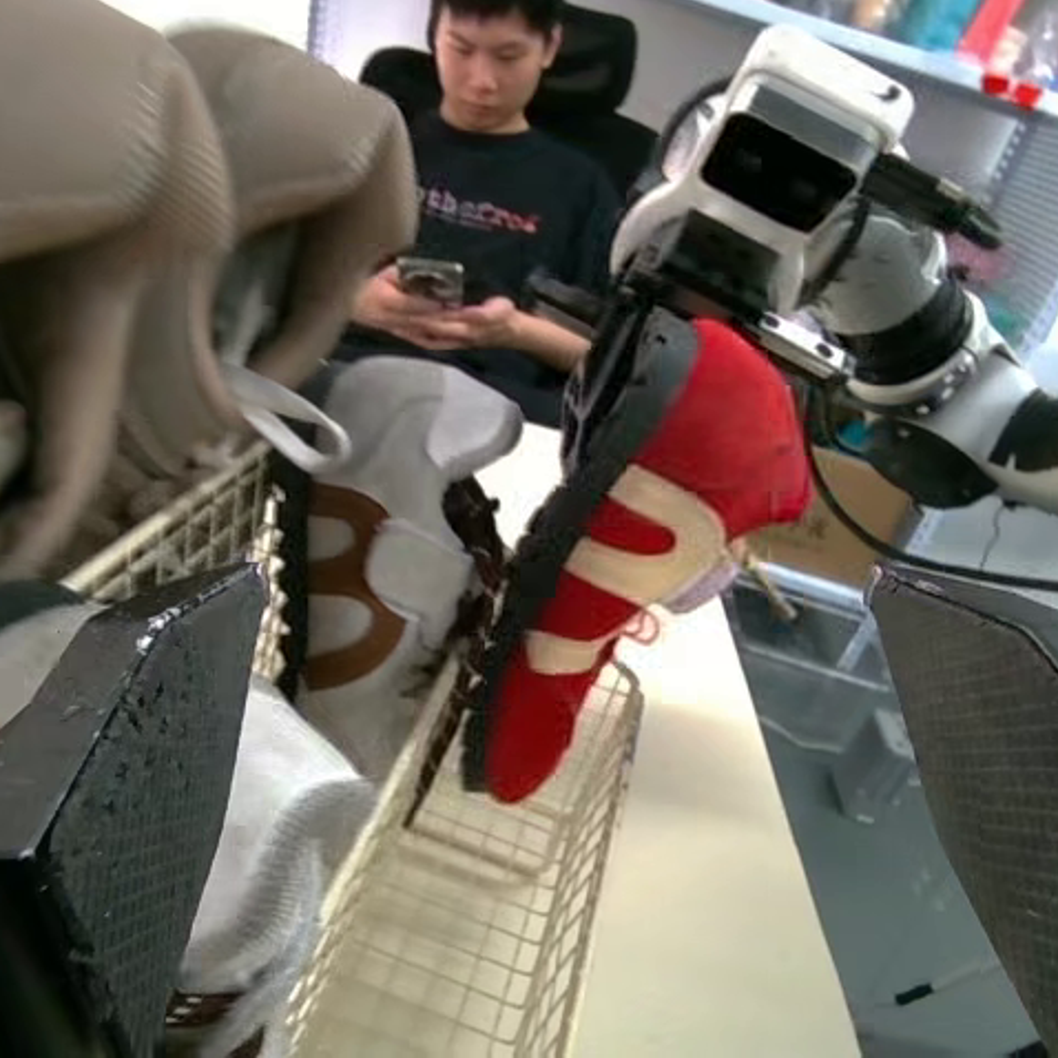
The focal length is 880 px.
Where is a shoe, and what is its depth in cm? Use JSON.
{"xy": [685, 465], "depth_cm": 21.8}
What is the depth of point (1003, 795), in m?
0.08
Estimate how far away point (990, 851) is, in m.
0.08
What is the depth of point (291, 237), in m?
0.22
